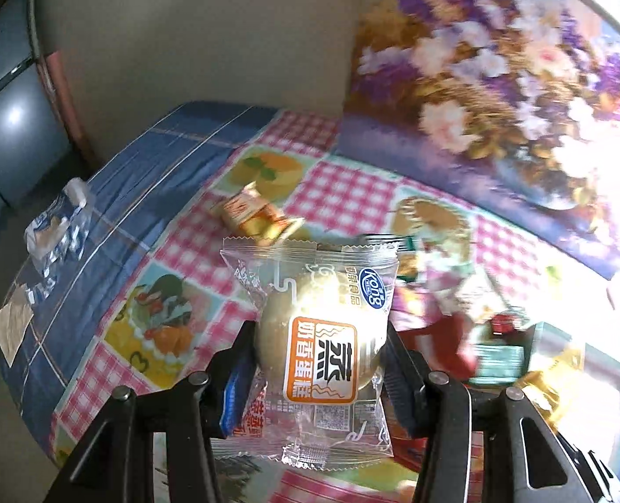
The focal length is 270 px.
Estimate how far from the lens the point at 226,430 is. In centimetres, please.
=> 6.3
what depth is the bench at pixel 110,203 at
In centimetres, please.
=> 35.7
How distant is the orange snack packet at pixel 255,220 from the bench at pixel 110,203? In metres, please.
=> 0.289
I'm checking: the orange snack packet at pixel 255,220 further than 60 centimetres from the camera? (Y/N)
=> N.
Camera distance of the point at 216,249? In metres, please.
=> 0.304
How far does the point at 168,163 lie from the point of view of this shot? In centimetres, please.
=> 40.6
